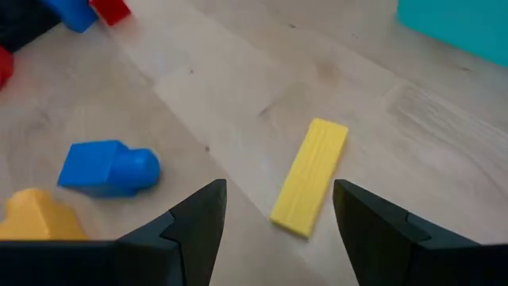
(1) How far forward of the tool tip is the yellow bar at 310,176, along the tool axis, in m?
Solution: 0.039m
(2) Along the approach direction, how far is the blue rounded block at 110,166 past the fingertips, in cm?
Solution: 5.3cm
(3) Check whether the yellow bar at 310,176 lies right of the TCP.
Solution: yes
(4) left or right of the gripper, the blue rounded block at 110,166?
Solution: left
